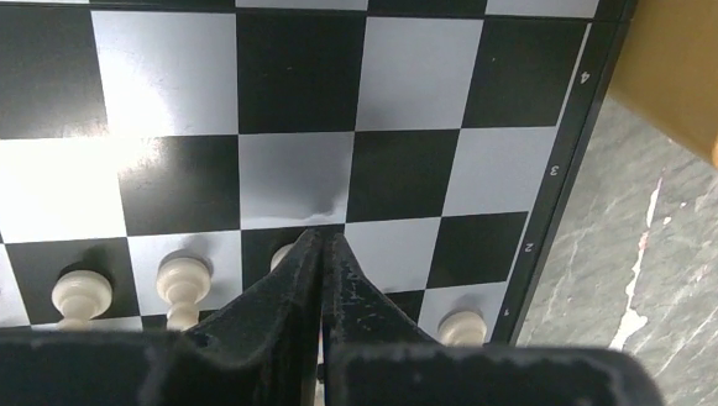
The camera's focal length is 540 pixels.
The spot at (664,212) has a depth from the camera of 22 centimeters.
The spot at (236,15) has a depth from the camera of 12 centimeters.
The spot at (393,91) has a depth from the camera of 14 centimeters.
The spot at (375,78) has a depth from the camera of 14 centimeters.
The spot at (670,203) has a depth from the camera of 22 centimeters.
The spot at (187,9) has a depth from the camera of 12 centimeters.
